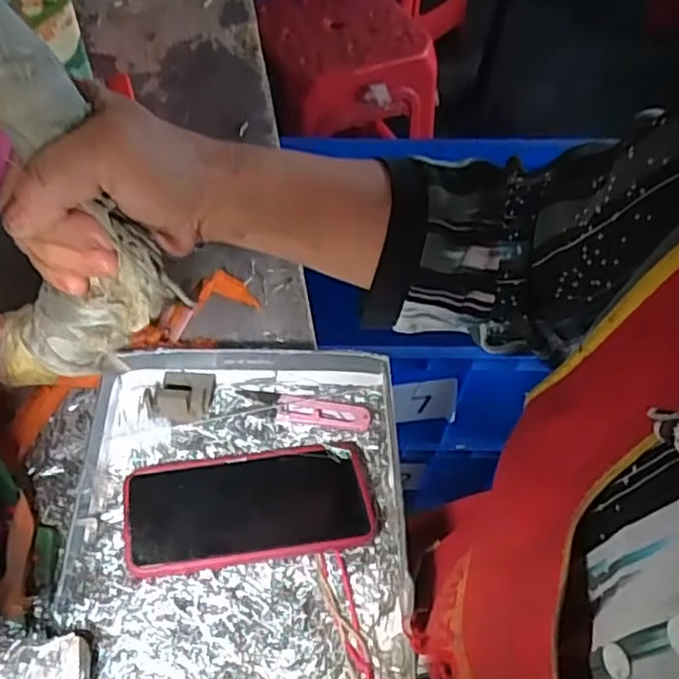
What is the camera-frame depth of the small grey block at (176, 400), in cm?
48.7
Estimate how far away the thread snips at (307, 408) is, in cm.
49.5
